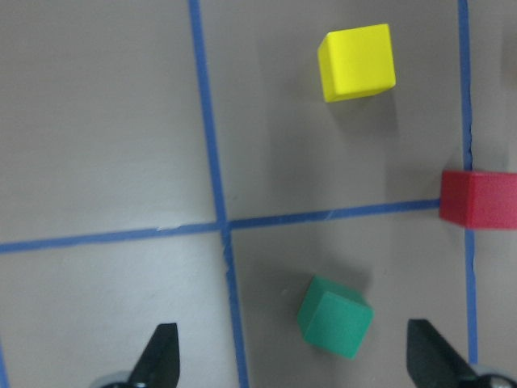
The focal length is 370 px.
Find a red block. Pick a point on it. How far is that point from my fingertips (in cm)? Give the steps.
Where the fingertips would meet: at (289, 329), depth ≈ 16.0 cm
Red block: at (477, 200), depth ≈ 31.3 cm
Forward = object depth − fingertip depth = 31.3 − 16.0 = 15.3 cm
Right of the fingertips ≈ 16.9 cm
Down from the fingertips ≈ -5.4 cm
Distance = √(forward² + right² + down²) = √(15.3² + 16.9² + (-5.4)²) = 23.4 cm
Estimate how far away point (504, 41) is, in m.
0.346
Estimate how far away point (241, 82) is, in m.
0.341
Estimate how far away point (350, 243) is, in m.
0.364
